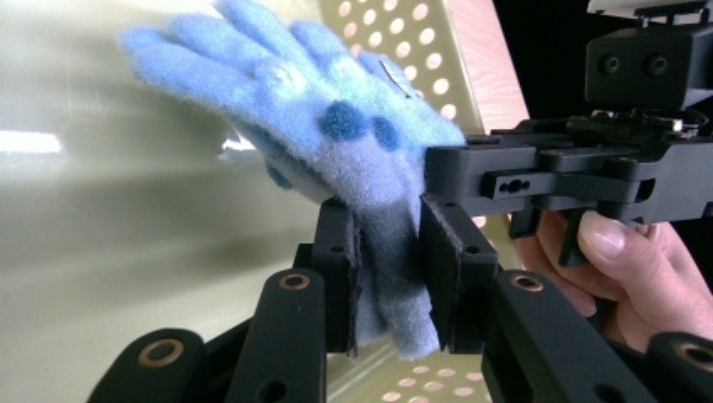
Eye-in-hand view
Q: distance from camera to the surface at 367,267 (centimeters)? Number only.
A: 10.1
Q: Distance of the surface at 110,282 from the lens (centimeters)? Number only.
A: 12.5
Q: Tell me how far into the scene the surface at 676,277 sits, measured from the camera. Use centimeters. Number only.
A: 14.6
